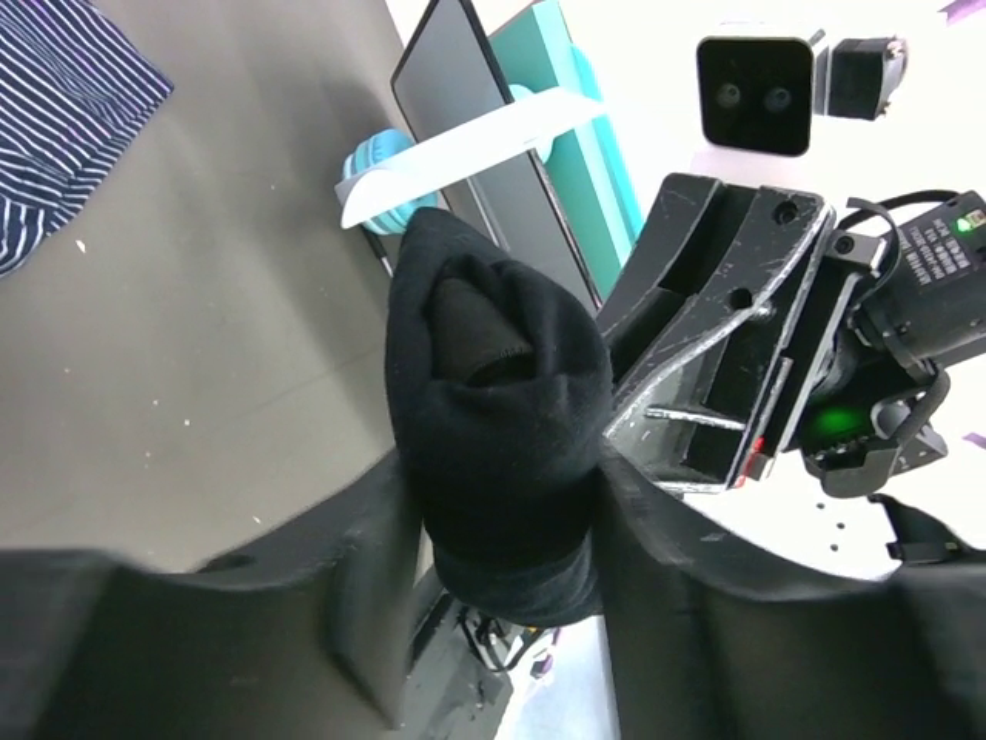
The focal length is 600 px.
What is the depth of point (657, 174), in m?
0.723
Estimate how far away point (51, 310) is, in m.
0.290
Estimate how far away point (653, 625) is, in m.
0.079
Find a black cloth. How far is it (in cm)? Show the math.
Position in the image: (501, 407)
Opposite edges: (391, 412), (605, 422)
Size in pixels = √((605 − 391)² + (422 − 412)²) = 214 px
True size ≈ 4.3 cm
Distance = focal length × true size ÷ size in pixels = 600 × 4.3 ÷ 214 = 12.1 cm
